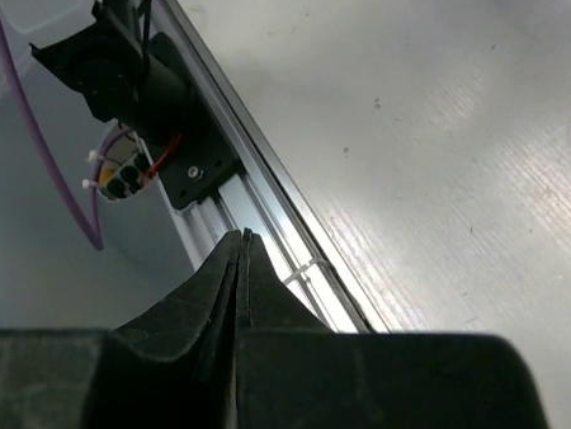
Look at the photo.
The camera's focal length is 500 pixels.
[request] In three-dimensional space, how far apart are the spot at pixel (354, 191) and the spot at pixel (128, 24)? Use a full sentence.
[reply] The spot at pixel (128, 24) lies at a distance from the spot at pixel (354, 191) of about 203 mm.
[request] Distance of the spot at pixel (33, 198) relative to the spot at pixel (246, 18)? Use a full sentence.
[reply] The actual distance between the spot at pixel (246, 18) and the spot at pixel (33, 198) is close to 300 mm.
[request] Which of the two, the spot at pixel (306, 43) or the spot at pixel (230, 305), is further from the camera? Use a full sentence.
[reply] Between the spot at pixel (306, 43) and the spot at pixel (230, 305), the more distant from the lens is the spot at pixel (306, 43).
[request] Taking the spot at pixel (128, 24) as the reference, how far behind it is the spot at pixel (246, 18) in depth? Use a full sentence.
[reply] Subtracting the depth of the spot at pixel (128, 24) from that of the spot at pixel (246, 18) gives 104 mm.
